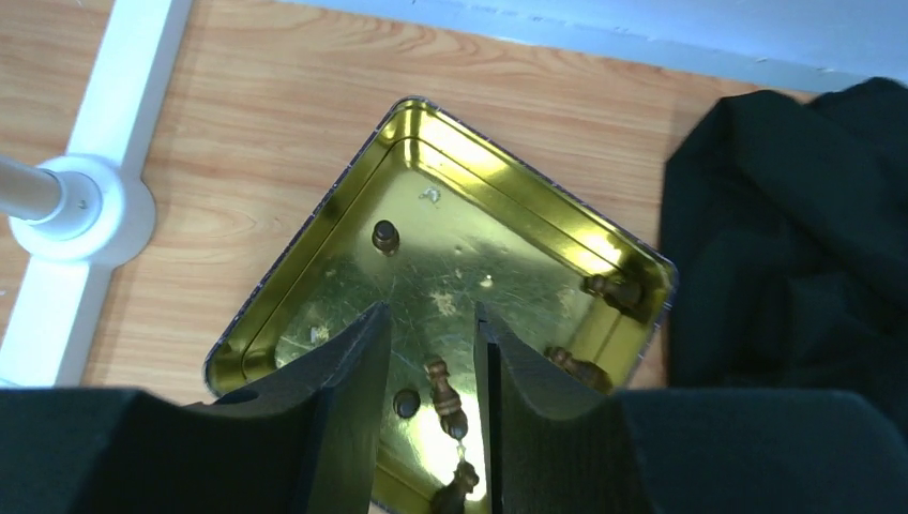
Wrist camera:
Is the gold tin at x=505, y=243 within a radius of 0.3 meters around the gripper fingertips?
yes
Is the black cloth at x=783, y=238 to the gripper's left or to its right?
right
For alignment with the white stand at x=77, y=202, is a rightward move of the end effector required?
no
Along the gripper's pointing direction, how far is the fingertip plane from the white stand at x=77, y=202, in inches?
3.1
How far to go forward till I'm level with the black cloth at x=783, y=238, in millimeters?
88
